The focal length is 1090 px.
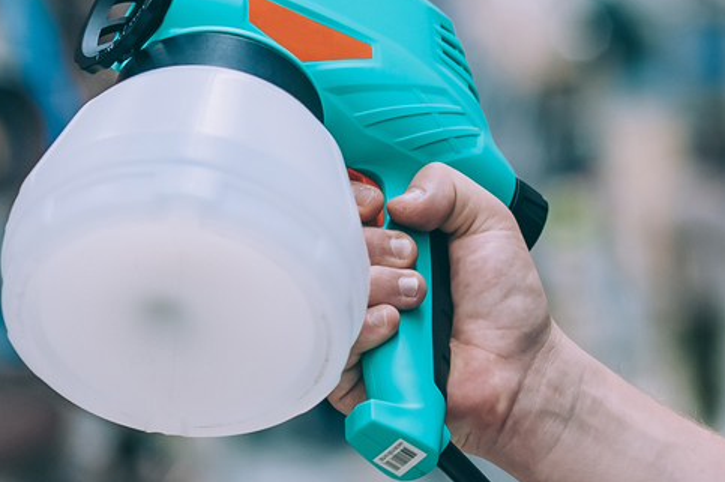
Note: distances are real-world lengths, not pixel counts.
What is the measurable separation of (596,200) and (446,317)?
439 cm

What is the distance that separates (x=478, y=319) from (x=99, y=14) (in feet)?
1.04

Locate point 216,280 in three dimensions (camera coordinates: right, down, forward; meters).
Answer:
(-0.07, 0.02, 0.52)

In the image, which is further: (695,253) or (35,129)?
(695,253)

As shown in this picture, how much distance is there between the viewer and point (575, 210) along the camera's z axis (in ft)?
14.4

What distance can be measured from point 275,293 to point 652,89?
5489mm

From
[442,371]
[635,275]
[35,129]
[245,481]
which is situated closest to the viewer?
[442,371]

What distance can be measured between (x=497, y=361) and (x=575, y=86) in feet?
15.2

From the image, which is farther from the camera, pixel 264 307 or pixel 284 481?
pixel 284 481

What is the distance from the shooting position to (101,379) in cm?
57

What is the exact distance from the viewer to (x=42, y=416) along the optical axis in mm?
1840

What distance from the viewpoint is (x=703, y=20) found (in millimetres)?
6037

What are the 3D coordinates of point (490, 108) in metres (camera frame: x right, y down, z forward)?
(0.43, -0.44, 3.65)

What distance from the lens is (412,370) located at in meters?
0.66

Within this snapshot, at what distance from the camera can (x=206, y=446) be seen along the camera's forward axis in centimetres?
222

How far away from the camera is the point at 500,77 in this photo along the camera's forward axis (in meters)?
3.96

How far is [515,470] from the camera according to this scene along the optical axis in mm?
755

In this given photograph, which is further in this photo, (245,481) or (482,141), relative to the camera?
(245,481)

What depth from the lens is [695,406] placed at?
4.52 meters

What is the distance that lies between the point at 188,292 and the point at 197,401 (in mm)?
78

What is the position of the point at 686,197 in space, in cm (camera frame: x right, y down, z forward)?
(136, -18, 461)

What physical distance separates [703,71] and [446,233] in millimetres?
5610

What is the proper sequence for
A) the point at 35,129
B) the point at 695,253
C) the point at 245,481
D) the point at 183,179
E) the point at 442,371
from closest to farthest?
the point at 183,179 < the point at 442,371 < the point at 35,129 < the point at 245,481 < the point at 695,253
